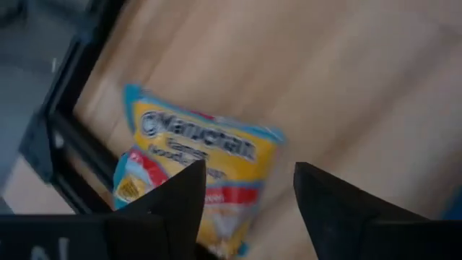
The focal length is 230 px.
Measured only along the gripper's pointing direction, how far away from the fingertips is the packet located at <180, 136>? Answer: 62mm
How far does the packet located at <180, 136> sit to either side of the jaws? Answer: Left 48mm
